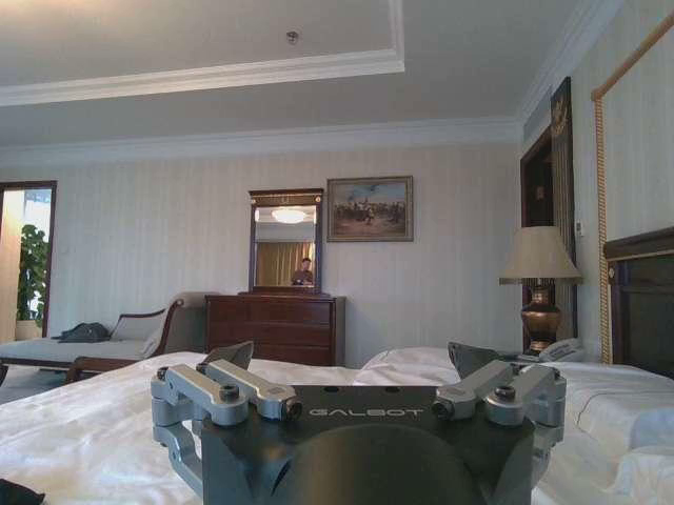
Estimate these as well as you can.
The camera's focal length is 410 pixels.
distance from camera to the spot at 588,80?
215 centimetres
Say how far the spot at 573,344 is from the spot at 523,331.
146 centimetres
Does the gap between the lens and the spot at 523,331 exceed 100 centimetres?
yep
